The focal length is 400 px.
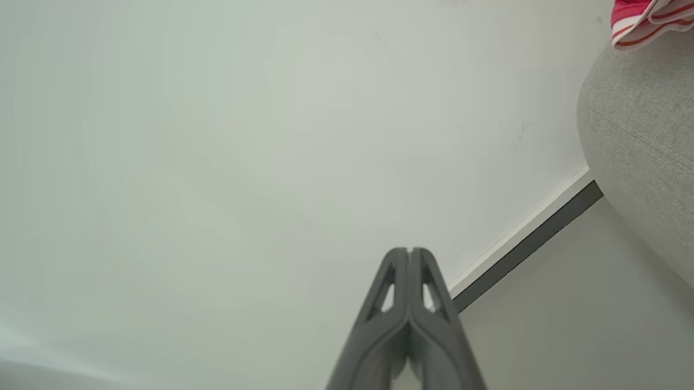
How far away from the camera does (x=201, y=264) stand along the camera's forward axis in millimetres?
781

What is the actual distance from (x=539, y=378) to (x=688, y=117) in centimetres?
48.2

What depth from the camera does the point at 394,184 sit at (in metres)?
0.68

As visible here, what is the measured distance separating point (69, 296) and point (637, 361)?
3.259 feet

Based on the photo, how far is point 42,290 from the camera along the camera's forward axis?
834 millimetres

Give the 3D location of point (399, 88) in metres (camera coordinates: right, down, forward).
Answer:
(0.078, -0.160, 0.608)

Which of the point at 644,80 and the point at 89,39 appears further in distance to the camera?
the point at 89,39

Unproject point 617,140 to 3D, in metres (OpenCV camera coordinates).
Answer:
(0.216, -0.046, 0.293)

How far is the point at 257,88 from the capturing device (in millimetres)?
626

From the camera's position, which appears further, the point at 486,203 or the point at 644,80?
the point at 486,203

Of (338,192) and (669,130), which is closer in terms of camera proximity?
(669,130)

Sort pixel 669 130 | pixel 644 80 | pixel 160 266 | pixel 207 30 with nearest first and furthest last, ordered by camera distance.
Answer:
pixel 669 130, pixel 644 80, pixel 207 30, pixel 160 266

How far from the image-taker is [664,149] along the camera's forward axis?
9.41 inches

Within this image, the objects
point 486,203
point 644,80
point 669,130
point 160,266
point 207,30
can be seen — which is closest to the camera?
point 669,130

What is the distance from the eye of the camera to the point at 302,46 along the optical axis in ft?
1.95

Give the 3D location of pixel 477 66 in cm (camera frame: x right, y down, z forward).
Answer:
(19.3, -19.1, 58.3)

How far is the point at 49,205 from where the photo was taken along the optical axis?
2.432 ft

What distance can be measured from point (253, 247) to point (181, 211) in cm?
13.2

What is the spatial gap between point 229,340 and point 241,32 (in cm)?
61.3

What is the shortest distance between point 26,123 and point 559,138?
82.5 centimetres

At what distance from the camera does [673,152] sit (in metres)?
0.23

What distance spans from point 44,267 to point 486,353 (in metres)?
0.83

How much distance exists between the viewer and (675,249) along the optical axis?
25.2 centimetres
